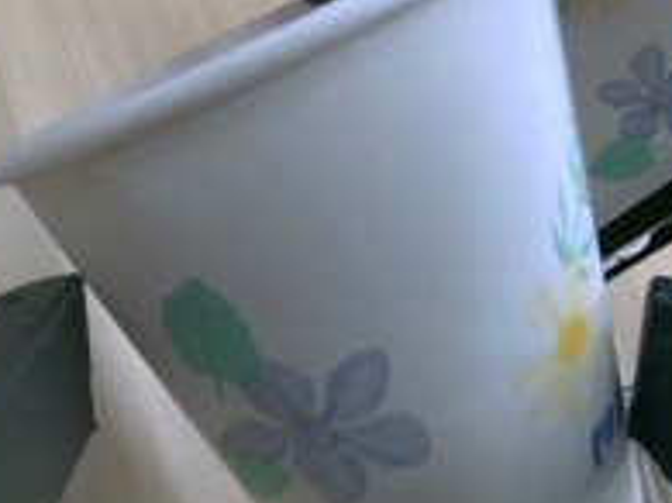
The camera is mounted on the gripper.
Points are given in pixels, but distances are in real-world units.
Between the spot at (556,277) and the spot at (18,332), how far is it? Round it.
It's about 0.06 m.
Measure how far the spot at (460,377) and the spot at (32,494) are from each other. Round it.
Straight line: 0.05 m.
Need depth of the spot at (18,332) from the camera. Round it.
0.08 m from the camera.
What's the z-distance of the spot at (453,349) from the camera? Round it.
0.08 m or so.
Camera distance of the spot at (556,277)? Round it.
Around 0.09 m.
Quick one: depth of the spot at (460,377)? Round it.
That's 0.09 m.
